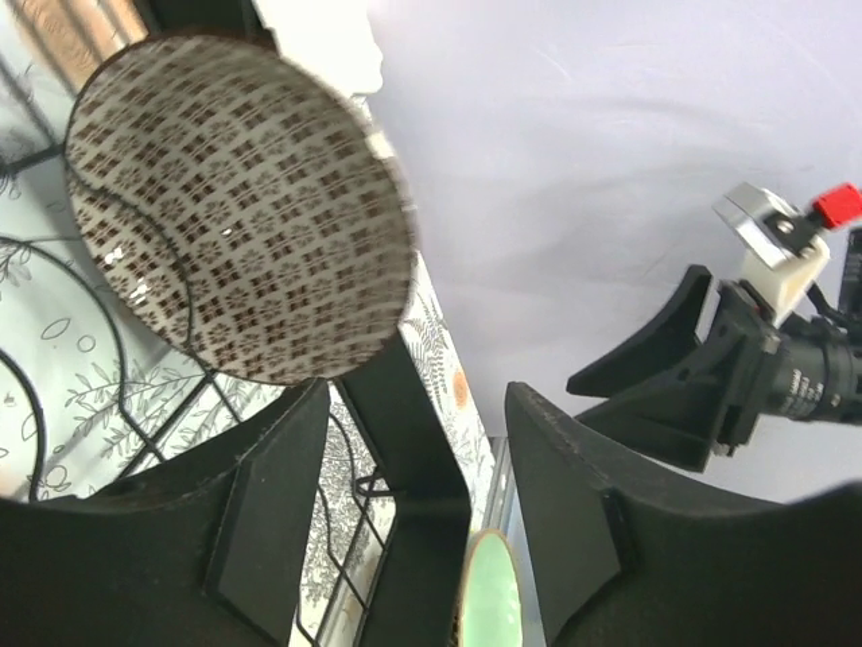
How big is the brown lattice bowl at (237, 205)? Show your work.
Real size ≈ 11.4 cm
Edge pixels: (88, 81), (392, 334)
Size in the image = √((392 − 88)² + (334 − 81)²) = 396 px
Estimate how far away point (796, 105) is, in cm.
38.0
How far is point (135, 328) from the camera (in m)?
0.203
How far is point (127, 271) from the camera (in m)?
0.188
